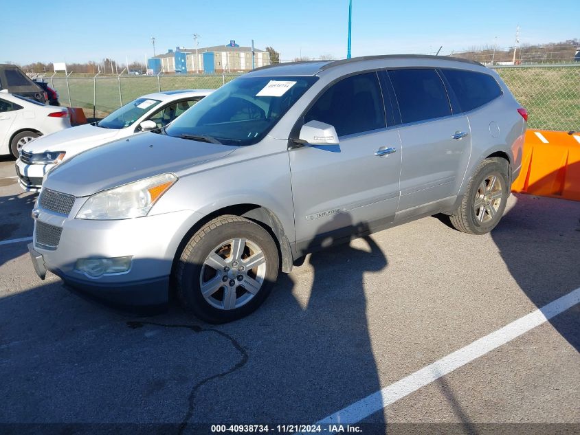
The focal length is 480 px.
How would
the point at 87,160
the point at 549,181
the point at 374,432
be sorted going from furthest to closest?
the point at 549,181 → the point at 87,160 → the point at 374,432

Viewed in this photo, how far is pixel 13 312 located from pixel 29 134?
806 cm

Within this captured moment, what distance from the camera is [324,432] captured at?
2.55 meters

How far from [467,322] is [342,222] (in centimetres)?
126

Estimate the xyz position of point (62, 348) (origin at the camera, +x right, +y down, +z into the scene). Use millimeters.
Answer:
(-1585, 916, 3376)

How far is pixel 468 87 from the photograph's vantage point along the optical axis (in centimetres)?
520

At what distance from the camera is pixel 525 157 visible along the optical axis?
738cm

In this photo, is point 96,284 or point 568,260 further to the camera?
point 568,260

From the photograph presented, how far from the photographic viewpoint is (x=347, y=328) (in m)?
3.56

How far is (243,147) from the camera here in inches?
144

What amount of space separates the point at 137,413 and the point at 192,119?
2722mm

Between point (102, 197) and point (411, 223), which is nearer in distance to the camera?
point (102, 197)

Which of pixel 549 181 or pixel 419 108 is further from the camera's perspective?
pixel 549 181

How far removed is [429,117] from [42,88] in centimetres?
1460

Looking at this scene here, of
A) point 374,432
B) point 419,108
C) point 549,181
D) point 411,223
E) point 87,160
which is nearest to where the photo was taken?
point 374,432

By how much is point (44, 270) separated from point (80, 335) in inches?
21.5

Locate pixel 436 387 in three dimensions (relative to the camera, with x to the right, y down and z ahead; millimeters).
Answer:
(875, 1012, 2885)

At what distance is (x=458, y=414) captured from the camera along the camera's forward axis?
266cm

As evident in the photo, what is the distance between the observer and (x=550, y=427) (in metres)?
2.54

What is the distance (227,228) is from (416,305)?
1.67 meters

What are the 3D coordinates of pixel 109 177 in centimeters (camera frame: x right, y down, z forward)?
(-125, -28, 335)

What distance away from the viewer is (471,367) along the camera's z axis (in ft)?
10.1

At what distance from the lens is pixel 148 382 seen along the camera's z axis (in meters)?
2.99
